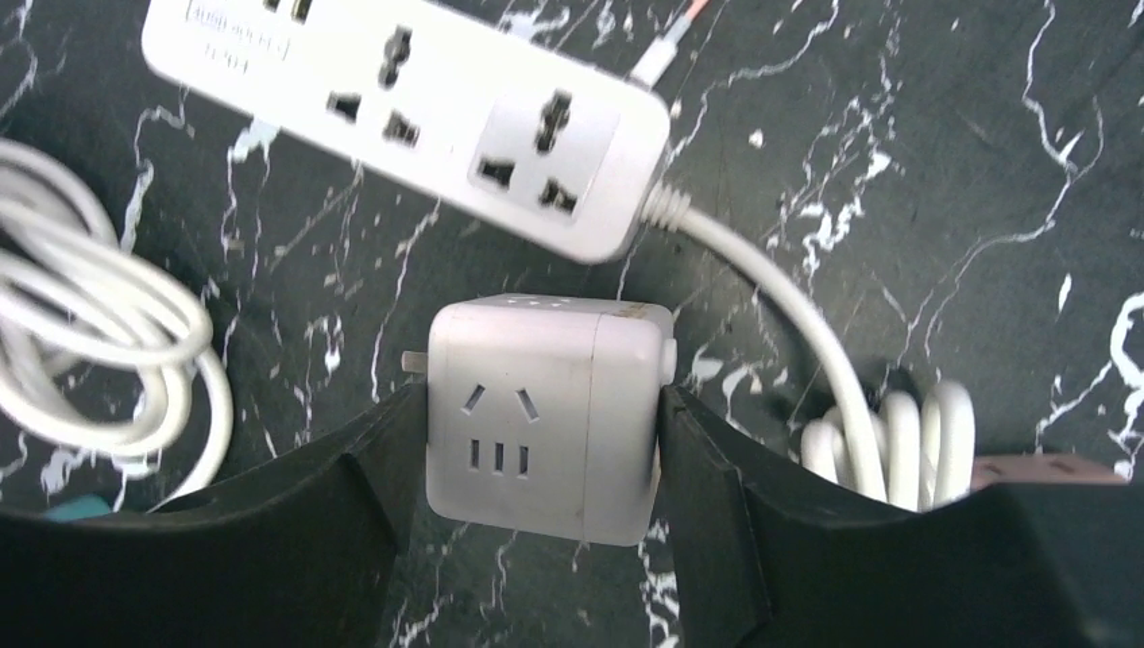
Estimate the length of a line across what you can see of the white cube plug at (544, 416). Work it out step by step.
Physical span ≈ 5.6 cm
Edge pixels: (428, 406), (655, 426)
Span in the image = √((655 - 428)² + (426 - 406)²) = 228 px
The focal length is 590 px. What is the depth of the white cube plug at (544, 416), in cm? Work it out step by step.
Distance = focal length · physical span / span in the image = 590 · 5.6 / 228 = 14.5 cm
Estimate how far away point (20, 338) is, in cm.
19.0
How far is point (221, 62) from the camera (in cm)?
17.1
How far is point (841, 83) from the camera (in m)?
0.176
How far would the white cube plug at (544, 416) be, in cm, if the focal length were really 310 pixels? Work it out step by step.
Distance = focal length · physical span / span in the image = 310 · 5.6 / 228 = 7.6 cm
